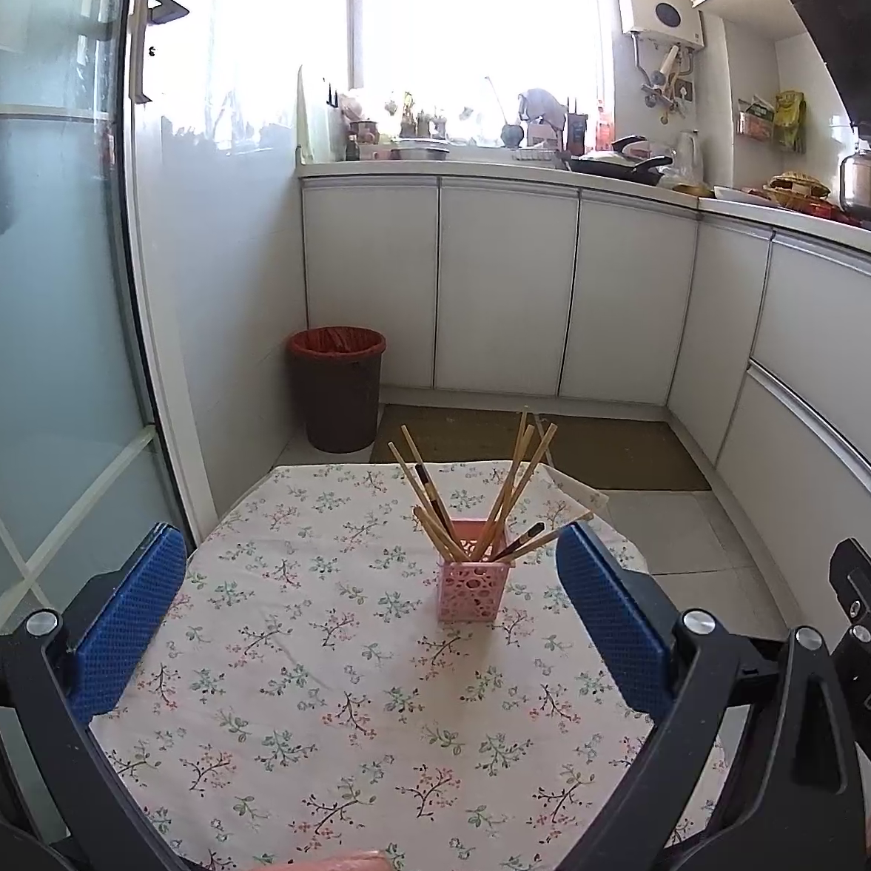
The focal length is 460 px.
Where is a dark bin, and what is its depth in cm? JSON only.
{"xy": [334, 362], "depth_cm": 113.0}
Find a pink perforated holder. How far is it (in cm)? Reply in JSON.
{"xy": [470, 590], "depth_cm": 44.7}
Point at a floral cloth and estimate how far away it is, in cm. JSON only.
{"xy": [301, 710], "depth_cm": 36.9}
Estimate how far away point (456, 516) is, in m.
0.631
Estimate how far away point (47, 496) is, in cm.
32.7
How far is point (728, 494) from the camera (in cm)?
91.7
